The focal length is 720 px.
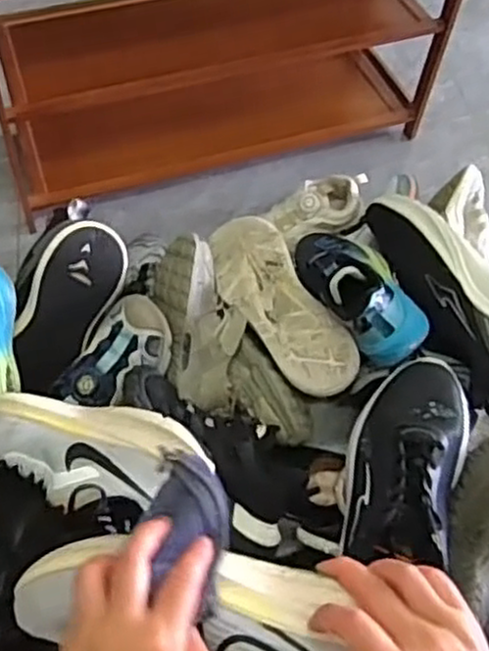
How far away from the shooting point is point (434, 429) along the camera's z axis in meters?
0.756

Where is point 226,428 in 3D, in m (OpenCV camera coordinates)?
(-0.021, 0.109, 0.812)

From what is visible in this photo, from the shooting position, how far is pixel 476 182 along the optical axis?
1.056 metres

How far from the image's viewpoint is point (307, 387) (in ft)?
2.863

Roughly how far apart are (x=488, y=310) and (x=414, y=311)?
8.0 centimetres

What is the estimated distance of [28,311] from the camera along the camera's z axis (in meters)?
0.823

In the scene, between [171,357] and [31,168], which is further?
[31,168]

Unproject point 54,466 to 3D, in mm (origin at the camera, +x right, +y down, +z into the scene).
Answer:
(-180, 130, 693)

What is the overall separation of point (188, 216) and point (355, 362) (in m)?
0.379

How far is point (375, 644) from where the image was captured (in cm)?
42.6

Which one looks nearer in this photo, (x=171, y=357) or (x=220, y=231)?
(x=171, y=357)

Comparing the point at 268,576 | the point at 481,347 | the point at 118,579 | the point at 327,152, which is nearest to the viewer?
the point at 118,579

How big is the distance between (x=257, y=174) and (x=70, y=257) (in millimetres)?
449

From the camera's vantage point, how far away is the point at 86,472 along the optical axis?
26.70 inches

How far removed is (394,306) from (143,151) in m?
0.522

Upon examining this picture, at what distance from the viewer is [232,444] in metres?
0.790

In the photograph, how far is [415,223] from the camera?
88.0 centimetres

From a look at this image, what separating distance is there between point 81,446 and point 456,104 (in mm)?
896

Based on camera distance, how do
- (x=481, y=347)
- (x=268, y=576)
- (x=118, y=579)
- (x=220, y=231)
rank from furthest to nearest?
(x=220, y=231) > (x=481, y=347) > (x=268, y=576) > (x=118, y=579)

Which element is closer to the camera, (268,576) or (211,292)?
(268,576)

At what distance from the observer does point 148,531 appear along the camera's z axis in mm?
444

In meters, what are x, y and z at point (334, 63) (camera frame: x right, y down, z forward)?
(0.160, -0.469, 1.246)

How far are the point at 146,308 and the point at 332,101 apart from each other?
0.571m
